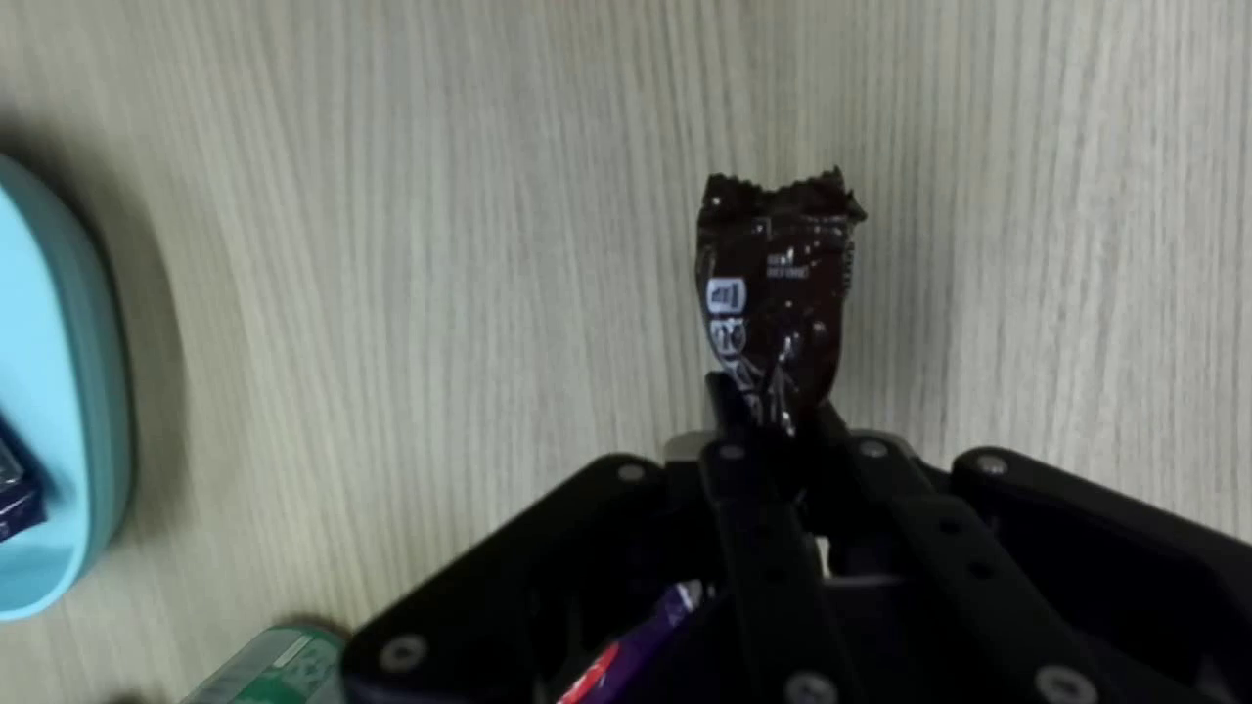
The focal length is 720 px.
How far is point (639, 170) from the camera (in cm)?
21.0
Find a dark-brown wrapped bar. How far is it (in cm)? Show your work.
Location: (779, 292)
Edges: (696, 282), (843, 308)
Size in the image = √((843 − 696)² + (308 − 282)²) = 149 px
True size ≈ 2.8 cm
Distance = focal length × true size / size in the image = 720 × 2.8 / 149 = 13.5 cm
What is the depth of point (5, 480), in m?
0.27
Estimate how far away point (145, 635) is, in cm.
29.6
